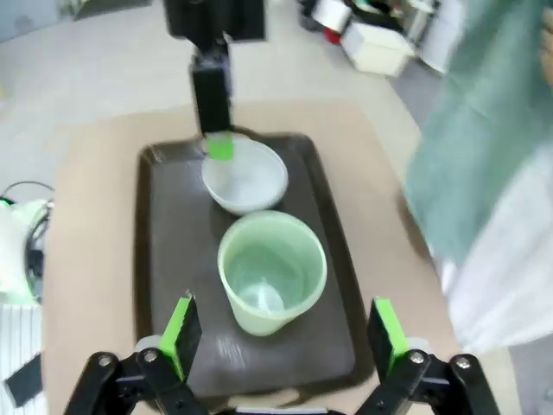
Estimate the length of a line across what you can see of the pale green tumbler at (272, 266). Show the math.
Actual size ~ 9.5 cm
Opposite edges: (253, 213), (292, 319)
Apparent size = sqrt((292 - 253)**2 + (319 - 213)**2) = 113 px
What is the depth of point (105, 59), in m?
1.94
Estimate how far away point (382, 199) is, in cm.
50.6
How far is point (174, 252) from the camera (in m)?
0.41
